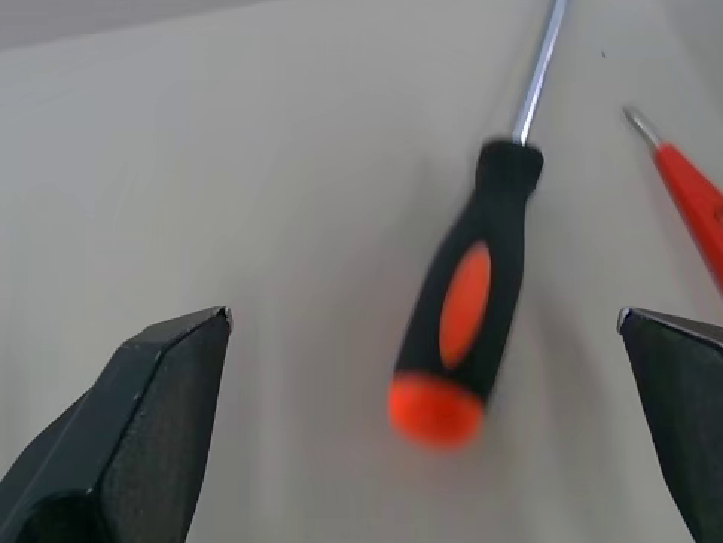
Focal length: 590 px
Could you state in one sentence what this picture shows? The picture shows a screwdriver with a black and orange handle lying on a pale surface, with a red-handled tool to its right and dark gripper jaws at the lower edges.
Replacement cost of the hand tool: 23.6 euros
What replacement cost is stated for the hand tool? 23.6 euros
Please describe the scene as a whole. A screwdriver with a black and orange handle and a metal shaft rests on a plain, pale surface. A red tool with a metal tip is partly visible at the right edge. Two dark gripper jaws extend into view from the lower left and lower right.
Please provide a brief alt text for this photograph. Screwdriver and red tool between gripper jaws
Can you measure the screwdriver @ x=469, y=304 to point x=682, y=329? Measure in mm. 60 mm.
